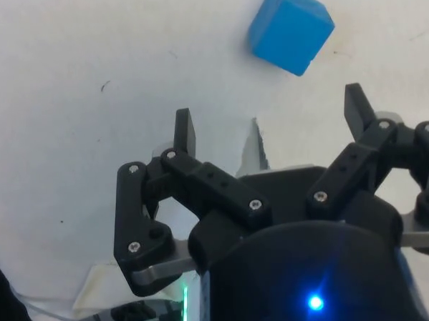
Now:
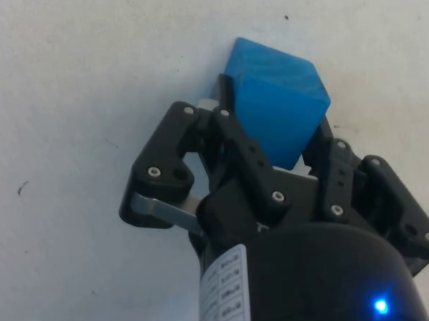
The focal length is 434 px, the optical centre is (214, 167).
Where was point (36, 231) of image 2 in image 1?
[109, 122]
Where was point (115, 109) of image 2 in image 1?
[179, 28]
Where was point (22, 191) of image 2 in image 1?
[104, 89]
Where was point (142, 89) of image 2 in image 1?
[200, 13]
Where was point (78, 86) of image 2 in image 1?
[156, 8]
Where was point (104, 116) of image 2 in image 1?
[171, 33]
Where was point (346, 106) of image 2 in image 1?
[343, 37]
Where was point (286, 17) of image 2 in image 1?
out of view
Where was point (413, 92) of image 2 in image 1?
[391, 30]
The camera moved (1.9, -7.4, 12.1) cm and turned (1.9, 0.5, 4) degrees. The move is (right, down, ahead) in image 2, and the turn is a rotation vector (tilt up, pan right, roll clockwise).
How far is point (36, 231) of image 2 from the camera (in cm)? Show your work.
Same point in image 1: (109, 122)
Lens distortion: small
With the camera's turn undone = (109, 122) rotated by (-1.9, -0.5, -4) degrees = (103, 144)
Parallax in y = 144 − 231 = -87 px
Pixels from centre = 144 − 167 = -23 px
Depth = (focal length × move down − pixels from centre × move ahead) ÷ parallax = (434 × (-7.4) − (-23) × 12.1) ÷ (-87) = (-3211.6 − (-278.3)) ÷ (-87) = -2933.3 ÷ (-87) = 33.7 cm
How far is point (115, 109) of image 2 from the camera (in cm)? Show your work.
Same point in image 1: (179, 28)
Lens distortion: small
With the camera's turn undone = (179, 28) rotated by (-1.9, -0.5, -4) degrees = (167, 46)
Parallax in y = 46 − 109 = -63 px
Pixels from centre = 46 − 167 = -121 px
Depth = (focal length × move down − pixels from centre × move ahead) ÷ parallax = (434 × (-7.4) − (-121) × 12.1) ÷ (-63) = (-3211.6 − (-1464.1)) ÷ (-63) = -1747.5 ÷ (-63) = 27.7 cm
